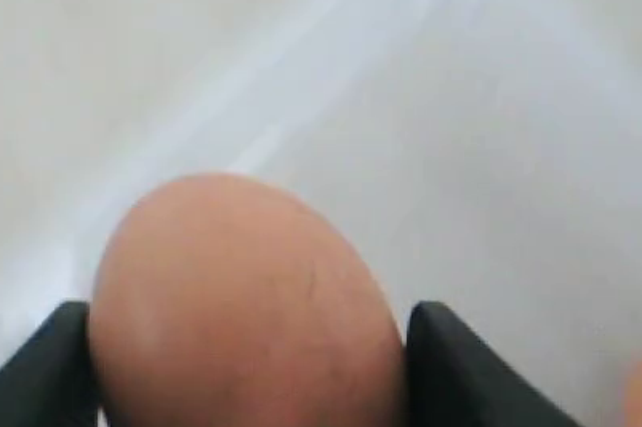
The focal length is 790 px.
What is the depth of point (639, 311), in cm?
25.1
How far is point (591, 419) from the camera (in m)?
0.24
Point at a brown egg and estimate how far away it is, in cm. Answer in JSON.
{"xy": [247, 343], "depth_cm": 9.5}
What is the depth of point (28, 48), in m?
0.31
